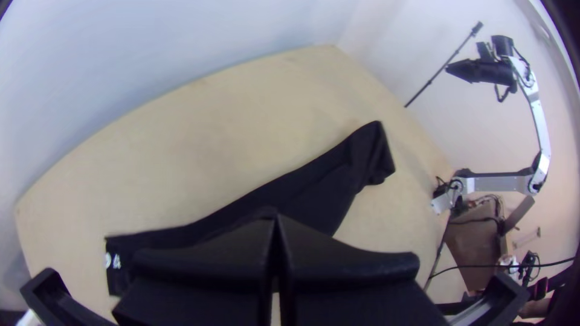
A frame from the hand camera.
From the lens, point column 450, row 157 is about 157.2 cm away.
From the lens, point column 429, row 183 is about 52.3 cm away.
Measured point to point, point column 444, row 215 and point column 319, row 151 are 48.4 cm apart.
When point column 319, row 151 and point column 347, row 107 are compared by distance to the camera, the closer is point column 319, row 151.
